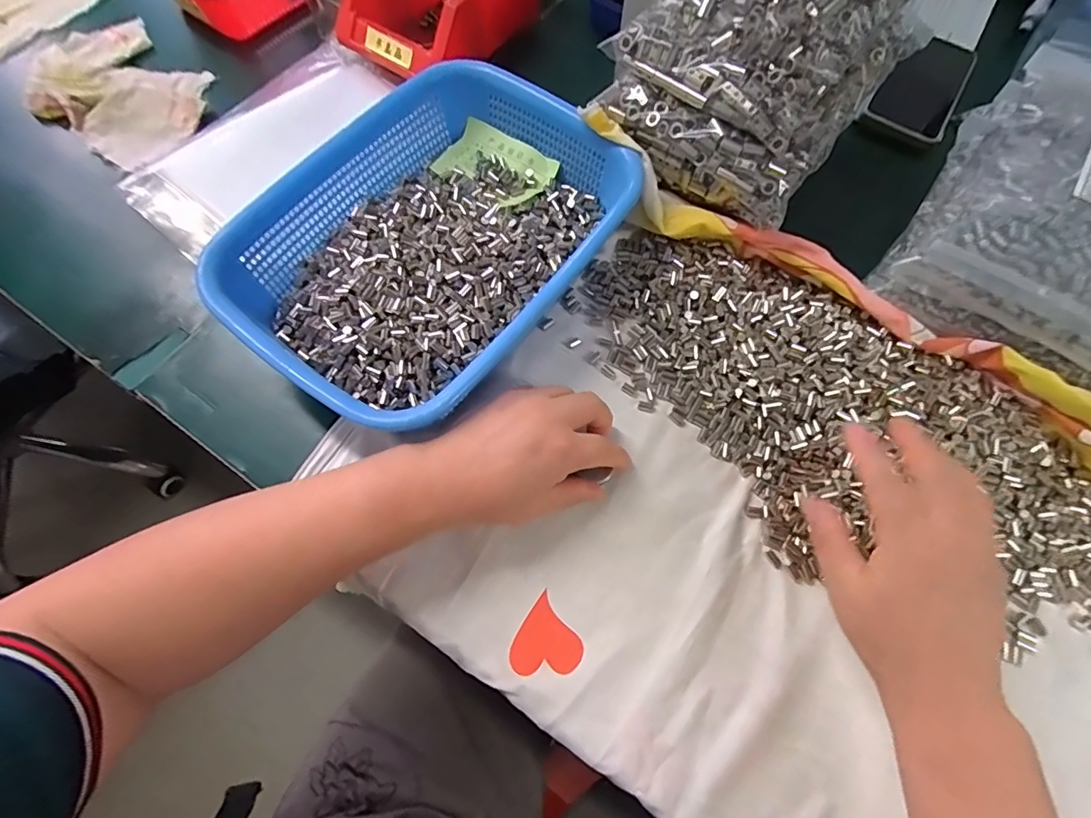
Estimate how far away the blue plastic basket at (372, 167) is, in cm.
37.9
